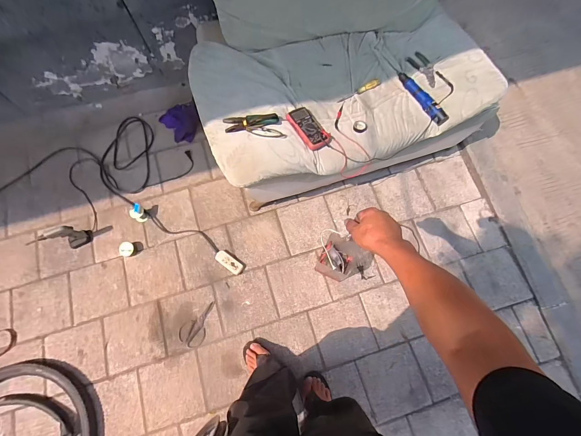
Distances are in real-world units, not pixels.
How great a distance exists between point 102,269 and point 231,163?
84.2 centimetres

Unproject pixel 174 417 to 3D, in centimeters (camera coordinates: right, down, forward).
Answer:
(-46.6, 80.2, 121.6)

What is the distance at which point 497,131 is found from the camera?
1467 mm

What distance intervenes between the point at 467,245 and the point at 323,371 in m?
0.855

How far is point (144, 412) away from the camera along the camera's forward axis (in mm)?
1213

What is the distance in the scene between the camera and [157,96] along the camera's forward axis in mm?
1608

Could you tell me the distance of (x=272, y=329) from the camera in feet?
4.310

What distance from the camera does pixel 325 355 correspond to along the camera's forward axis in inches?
50.38

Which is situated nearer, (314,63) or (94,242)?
(314,63)

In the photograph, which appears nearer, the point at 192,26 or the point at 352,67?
the point at 352,67

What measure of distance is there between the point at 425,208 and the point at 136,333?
4.657 feet

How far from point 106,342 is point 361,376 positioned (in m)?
1.093

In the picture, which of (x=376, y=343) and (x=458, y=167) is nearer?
(x=376, y=343)

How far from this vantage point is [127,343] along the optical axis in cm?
129.7

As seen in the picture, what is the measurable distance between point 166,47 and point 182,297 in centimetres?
115.6

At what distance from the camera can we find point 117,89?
1.517 m

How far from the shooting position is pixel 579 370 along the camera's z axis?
1.262 metres

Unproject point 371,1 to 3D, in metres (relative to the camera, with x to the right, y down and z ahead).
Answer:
(0.318, -0.853, 1.193)

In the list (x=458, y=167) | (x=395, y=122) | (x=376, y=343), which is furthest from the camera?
(x=458, y=167)

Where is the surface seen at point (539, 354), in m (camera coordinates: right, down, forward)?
(1.062, 0.582, 1.289)

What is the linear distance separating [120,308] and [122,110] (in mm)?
999

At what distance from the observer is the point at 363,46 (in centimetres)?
124.3

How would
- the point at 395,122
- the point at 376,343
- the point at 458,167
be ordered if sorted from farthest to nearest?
the point at 458,167
the point at 376,343
the point at 395,122
